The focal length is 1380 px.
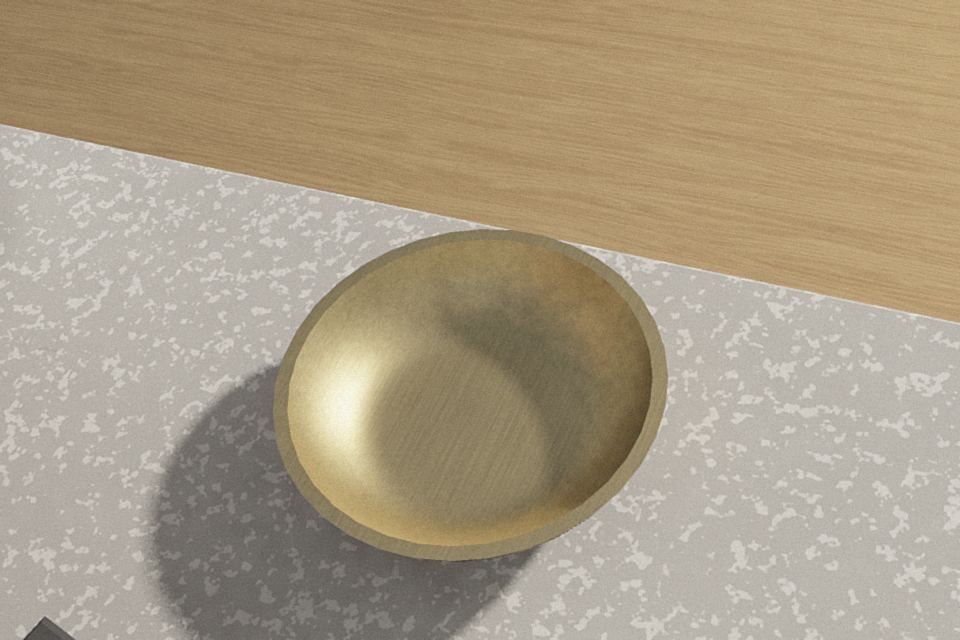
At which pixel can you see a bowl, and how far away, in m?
[470, 395], 0.289 m

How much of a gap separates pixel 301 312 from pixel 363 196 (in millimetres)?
1145

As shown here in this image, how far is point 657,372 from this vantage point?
0.880ft

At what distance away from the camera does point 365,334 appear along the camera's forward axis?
0.29 metres

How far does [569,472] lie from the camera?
0.27m

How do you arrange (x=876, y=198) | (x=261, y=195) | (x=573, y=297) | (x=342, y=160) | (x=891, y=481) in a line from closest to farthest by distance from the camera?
(x=891, y=481) → (x=573, y=297) → (x=261, y=195) → (x=876, y=198) → (x=342, y=160)

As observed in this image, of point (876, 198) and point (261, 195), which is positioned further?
point (876, 198)

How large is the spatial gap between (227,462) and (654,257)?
108.3cm

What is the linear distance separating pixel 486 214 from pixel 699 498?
114.9cm

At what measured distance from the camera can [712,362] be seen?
0.955 ft

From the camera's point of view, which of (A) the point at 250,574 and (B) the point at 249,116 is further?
(B) the point at 249,116

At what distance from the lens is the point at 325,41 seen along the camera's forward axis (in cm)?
160.6

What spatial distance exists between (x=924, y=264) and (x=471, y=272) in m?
1.09

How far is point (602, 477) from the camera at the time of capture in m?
0.27

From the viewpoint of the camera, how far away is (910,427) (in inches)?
10.84

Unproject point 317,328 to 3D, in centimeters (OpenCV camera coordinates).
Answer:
(-3.4, 0.2, 28.7)

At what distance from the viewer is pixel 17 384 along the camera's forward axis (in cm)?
31.3

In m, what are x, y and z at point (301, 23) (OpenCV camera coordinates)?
(-0.211, -0.351, 1.631)
